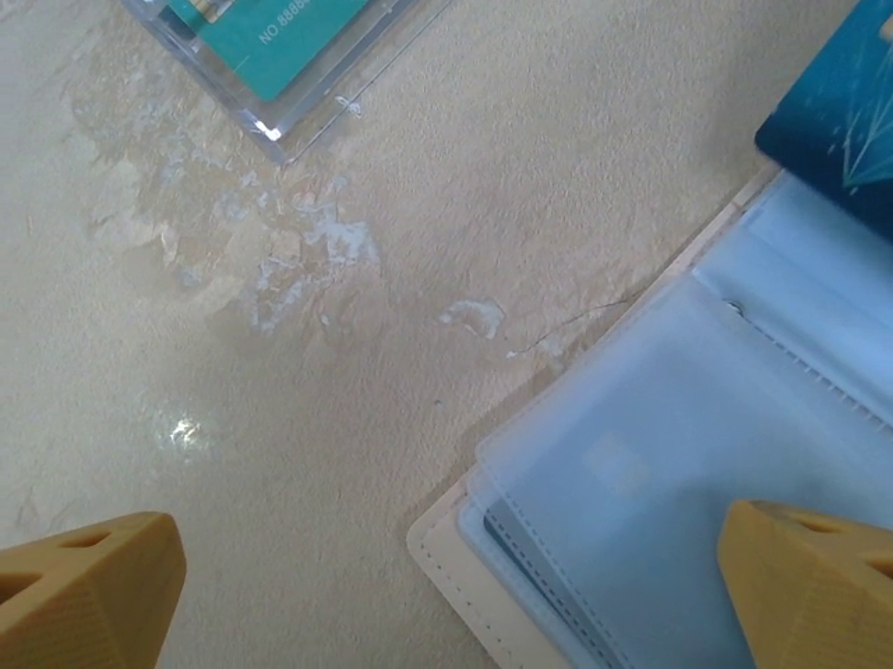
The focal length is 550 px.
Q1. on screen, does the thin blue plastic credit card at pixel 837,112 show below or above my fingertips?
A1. above

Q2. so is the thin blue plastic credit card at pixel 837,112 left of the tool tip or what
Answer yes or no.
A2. no

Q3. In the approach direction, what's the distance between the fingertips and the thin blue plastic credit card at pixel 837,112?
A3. 3.6 cm

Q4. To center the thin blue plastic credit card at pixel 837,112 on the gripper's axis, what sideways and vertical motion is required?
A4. 7.0 cm right / 6.5 cm up

